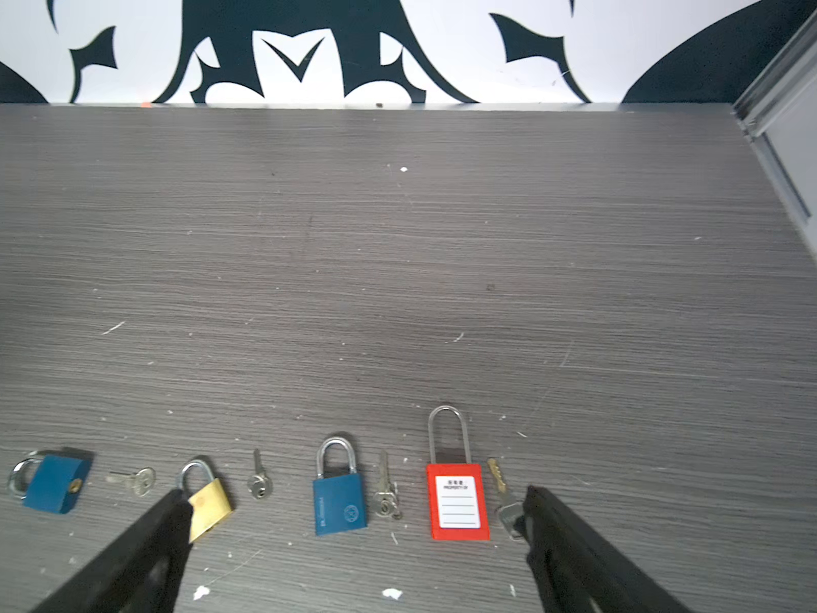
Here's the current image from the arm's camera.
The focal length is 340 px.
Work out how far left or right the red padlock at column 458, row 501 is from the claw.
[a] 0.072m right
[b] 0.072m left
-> [a]
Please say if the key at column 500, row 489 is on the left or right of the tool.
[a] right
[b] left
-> [a]
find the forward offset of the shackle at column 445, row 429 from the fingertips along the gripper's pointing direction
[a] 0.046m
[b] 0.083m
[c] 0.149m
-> [c]
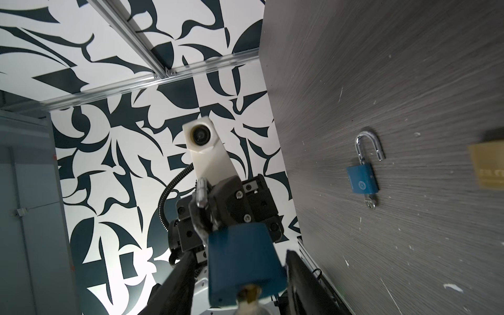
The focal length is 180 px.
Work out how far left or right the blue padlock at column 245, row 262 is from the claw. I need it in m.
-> 0.003m right
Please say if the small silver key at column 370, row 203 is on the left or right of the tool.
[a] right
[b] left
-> [a]
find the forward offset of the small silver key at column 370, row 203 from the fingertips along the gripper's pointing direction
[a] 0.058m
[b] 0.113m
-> [b]
